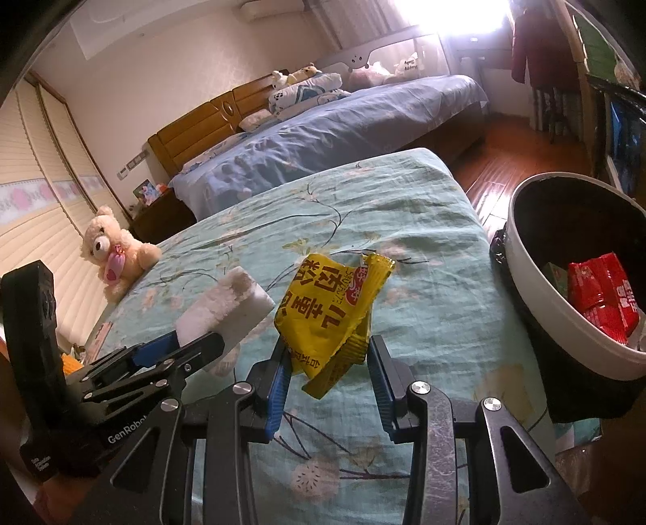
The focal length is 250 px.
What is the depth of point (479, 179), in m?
1.077
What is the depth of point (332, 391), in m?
0.145
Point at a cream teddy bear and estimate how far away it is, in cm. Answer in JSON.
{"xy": [117, 250], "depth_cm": 40.4}
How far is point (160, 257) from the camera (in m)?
0.489
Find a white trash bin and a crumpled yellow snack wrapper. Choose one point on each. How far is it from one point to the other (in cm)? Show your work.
White trash bin: pixel (525, 258), depth ≈ 11.6 cm
Crumpled yellow snack wrapper: pixel (327, 306), depth ≈ 10.2 cm
Gap in the image plane ≈ 12.2 cm
Depth gap = 11.6 − 10.2 = 1.4 cm
Straight-line distance = √(gap in the image plane² + depth gap²) = √(12.2² + 1.4²) = 12.3 cm
